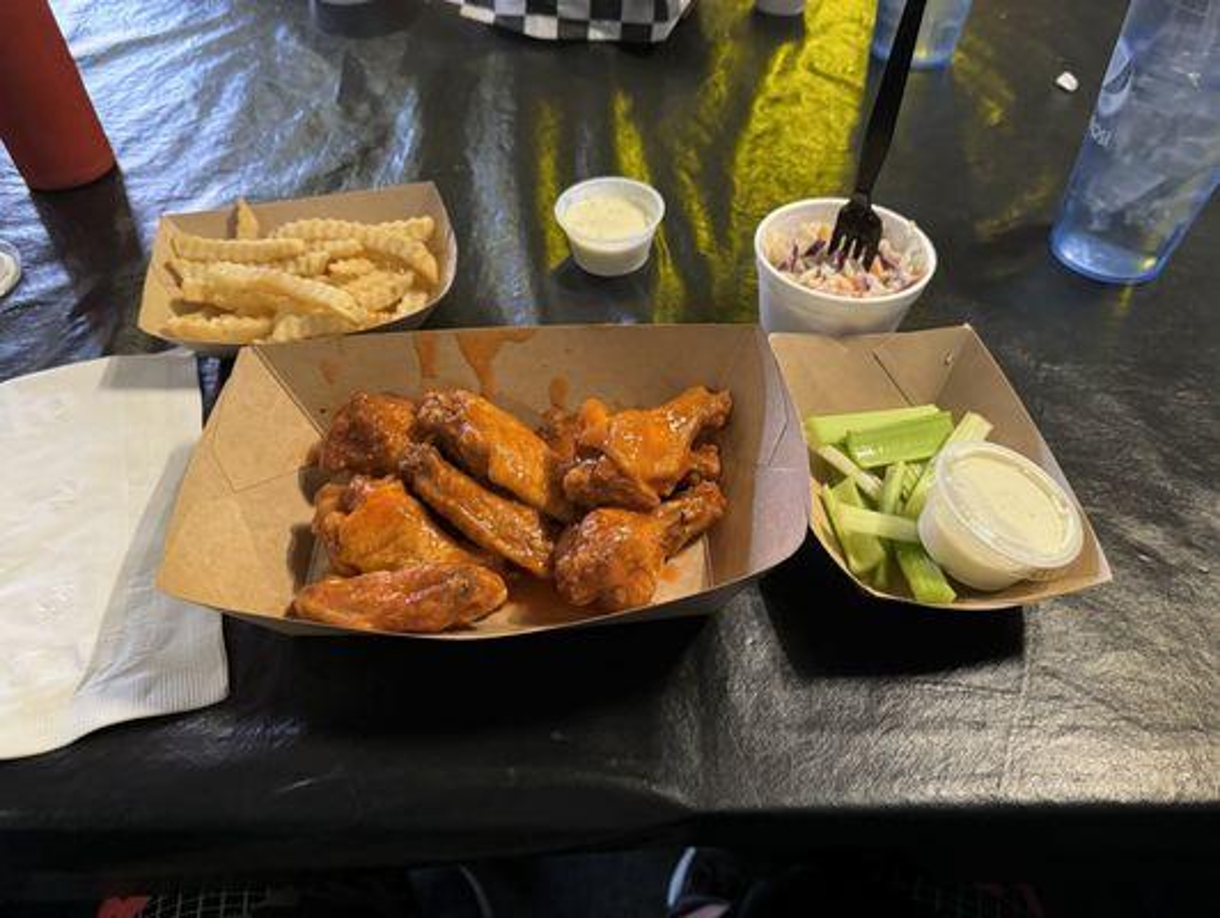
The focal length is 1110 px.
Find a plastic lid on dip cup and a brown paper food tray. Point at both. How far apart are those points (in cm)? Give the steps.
Plastic lid on dip cup: at (998, 517), depth ~ 43.7 cm
Brown paper food tray: at (526, 377), depth ~ 51.9 cm
Difference across the image ~ 20.1 cm
Depth difference = 51.9 - 43.7 = 8.2 cm
Straight-line distance = sqrt(difference across the image**2 + depth difference**2) = sqrt(20.1**2 + 8.2**2) = 21.7 cm
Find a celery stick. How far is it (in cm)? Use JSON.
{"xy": [858, 423], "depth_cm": 49.7}
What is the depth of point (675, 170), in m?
0.73
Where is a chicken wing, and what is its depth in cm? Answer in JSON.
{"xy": [404, 597], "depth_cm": 42.3}
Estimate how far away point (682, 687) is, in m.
0.44
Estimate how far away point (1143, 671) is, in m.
0.45
